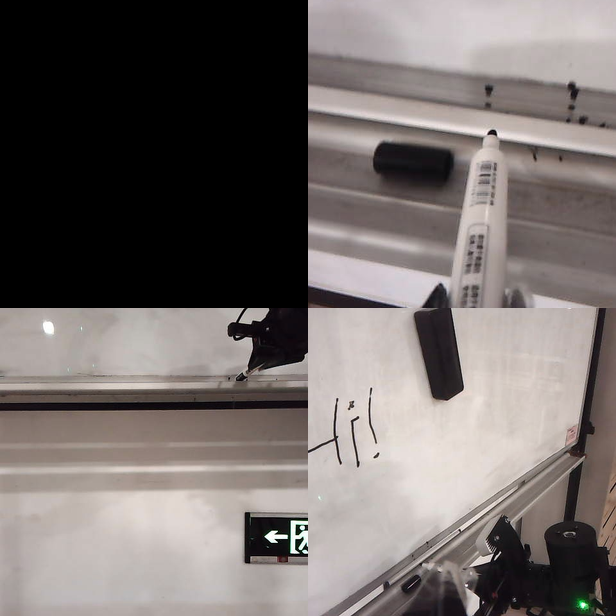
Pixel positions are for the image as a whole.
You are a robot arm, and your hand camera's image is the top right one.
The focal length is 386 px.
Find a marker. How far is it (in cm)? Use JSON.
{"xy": [479, 246], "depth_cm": 10.8}
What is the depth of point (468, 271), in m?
0.10
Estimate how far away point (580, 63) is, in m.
0.16
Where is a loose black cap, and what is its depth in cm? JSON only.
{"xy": [412, 159], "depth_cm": 17.1}
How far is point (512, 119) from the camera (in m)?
0.18
